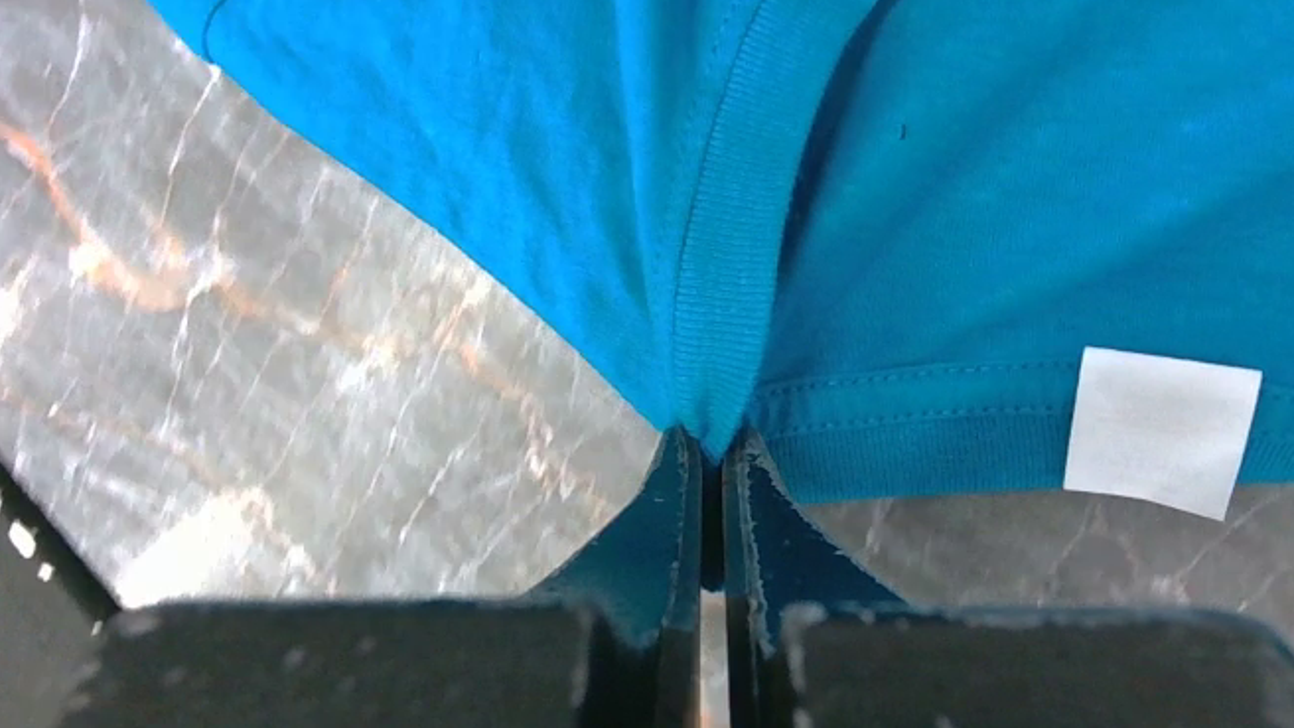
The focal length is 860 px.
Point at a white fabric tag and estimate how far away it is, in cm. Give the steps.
Position in the image: (1162, 415)
Opposite edges: (1146, 501), (1174, 359)
Size in pixels = √((1174 − 1146)² + (501 − 359)²) = 145 px
Actual size ≈ 2.4 cm
Depth = focal length × actual size / size in pixels = 860 × 2.4 / 145 = 14.2 cm
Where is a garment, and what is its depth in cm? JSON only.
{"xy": [872, 137], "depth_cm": 13.7}
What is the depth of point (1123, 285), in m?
0.138
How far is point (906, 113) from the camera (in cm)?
13.6
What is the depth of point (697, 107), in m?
0.136
